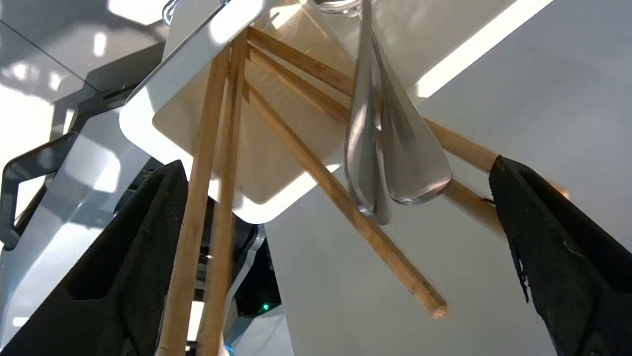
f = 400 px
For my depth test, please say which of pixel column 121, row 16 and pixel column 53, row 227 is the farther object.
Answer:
That would be pixel column 121, row 16.
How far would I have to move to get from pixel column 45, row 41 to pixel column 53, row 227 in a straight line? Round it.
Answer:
Best guess: 0.31 metres.
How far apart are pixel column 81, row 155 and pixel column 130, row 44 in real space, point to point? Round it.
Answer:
Looks like 0.26 metres.
